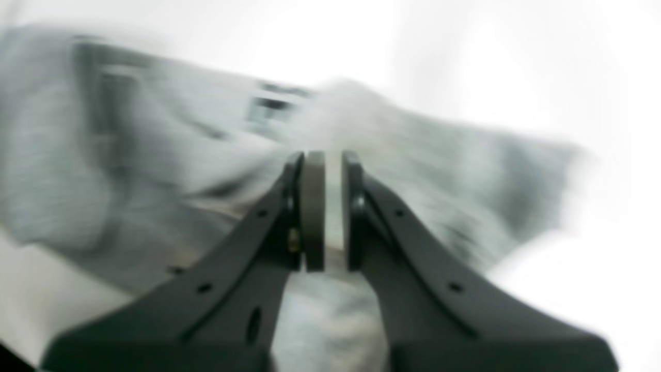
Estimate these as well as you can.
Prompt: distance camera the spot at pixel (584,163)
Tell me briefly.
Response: Depth: 7.4 in.

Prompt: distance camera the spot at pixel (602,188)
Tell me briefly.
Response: Depth: 7.3 in.

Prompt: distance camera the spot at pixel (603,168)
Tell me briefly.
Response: Depth: 7.3 in.

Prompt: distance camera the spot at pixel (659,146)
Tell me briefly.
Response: Depth: 7.1 in.

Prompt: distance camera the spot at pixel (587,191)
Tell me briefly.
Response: Depth: 7.4 in.

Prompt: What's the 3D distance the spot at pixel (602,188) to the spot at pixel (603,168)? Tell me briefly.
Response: Best guess: 0.5 in.

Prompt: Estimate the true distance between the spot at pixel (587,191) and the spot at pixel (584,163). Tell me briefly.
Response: About 0.7 in apart.

